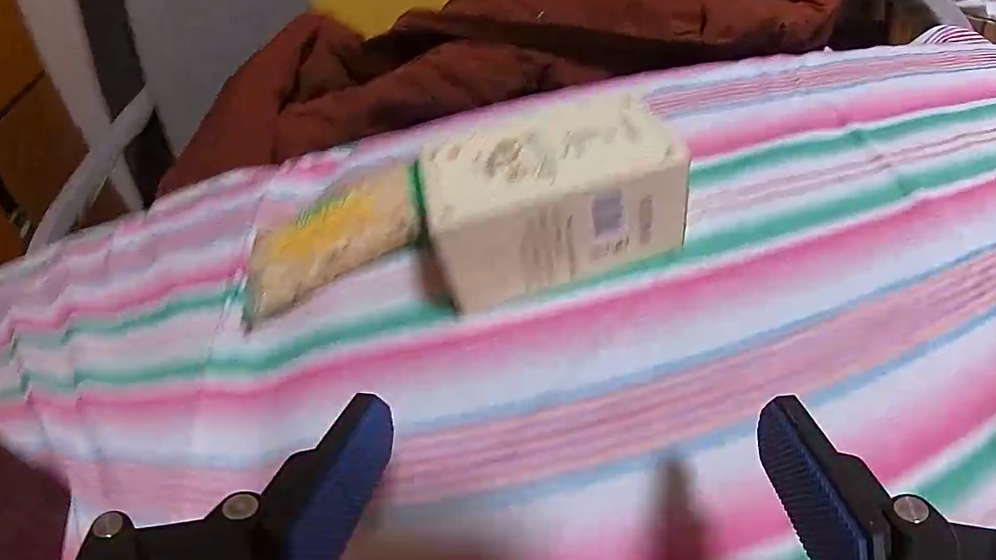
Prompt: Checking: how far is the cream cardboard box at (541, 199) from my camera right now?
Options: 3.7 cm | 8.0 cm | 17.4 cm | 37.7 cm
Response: 17.4 cm

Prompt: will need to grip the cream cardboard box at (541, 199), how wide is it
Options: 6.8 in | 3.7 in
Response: 3.7 in

